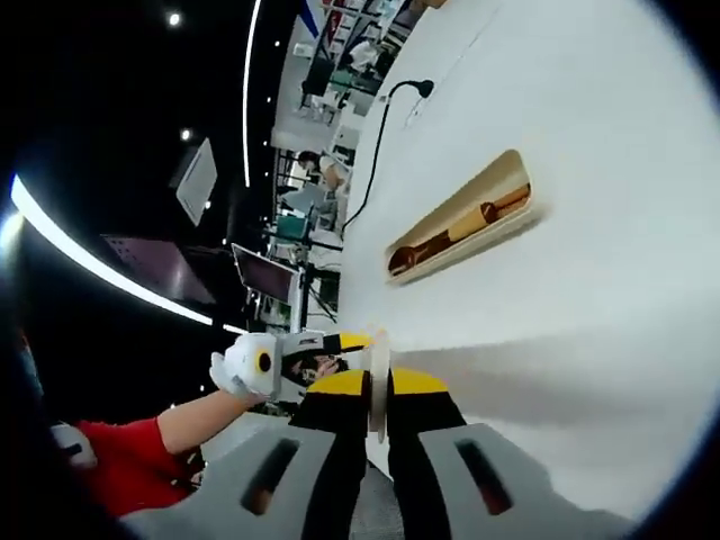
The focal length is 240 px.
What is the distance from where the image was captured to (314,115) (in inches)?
205.28

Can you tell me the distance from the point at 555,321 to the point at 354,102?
4598mm

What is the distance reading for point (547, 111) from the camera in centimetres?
12.1

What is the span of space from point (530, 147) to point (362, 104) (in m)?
4.51

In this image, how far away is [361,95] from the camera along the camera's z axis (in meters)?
3.69

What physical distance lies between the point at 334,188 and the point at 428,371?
7.774 ft

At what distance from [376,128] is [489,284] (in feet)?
2.21

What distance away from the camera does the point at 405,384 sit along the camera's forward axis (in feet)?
0.30

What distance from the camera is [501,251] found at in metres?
0.17

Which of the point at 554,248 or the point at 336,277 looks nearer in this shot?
the point at 554,248

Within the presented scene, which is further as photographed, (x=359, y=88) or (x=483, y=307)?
(x=359, y=88)

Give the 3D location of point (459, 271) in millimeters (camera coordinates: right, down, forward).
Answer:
(83, 9, 215)

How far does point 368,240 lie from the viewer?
520mm

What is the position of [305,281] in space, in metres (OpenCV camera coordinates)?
(-0.212, 0.061, 0.734)

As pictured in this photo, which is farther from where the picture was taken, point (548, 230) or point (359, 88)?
point (359, 88)

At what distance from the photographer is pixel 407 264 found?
286 mm

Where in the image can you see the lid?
(379,351)

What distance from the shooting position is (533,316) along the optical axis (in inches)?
5.04
